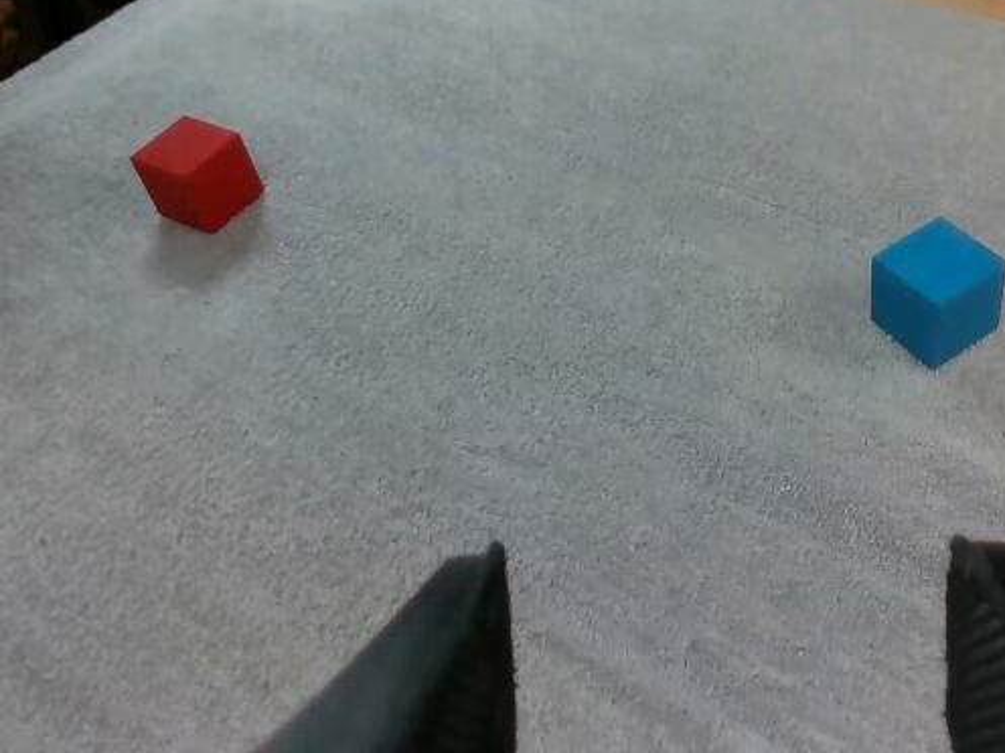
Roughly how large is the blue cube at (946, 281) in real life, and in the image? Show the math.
Physical size ≈ 5.5 cm
Edge pixels: (892, 336), (984, 244)
Size in pixels = sqrt((984 - 892)^2 + (336 - 244)^2) = 130 px
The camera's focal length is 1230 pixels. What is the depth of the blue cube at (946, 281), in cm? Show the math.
Distance = focal length * physical size / size in pixels = 1230 * 5.5 / 130 = 52.0 cm
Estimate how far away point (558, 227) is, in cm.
61.8
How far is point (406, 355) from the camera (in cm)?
56.2
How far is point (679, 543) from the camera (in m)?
0.48
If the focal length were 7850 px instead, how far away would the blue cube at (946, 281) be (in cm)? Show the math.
Distance = focal length * physical size / size in pixels = 7850 * 5.5 / 130 = 332.1 cm
